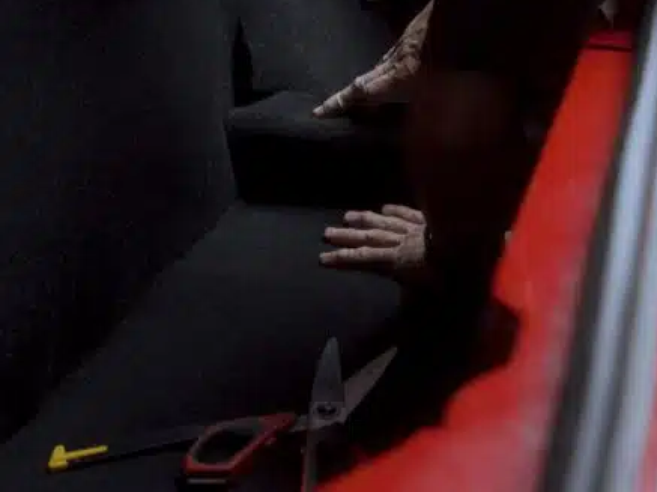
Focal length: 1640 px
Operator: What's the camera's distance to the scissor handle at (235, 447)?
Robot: 118.2 cm
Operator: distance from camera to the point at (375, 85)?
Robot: 169.6 cm
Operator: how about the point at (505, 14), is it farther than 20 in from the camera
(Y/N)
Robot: Y
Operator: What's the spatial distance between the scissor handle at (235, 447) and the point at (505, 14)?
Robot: 41.8 cm
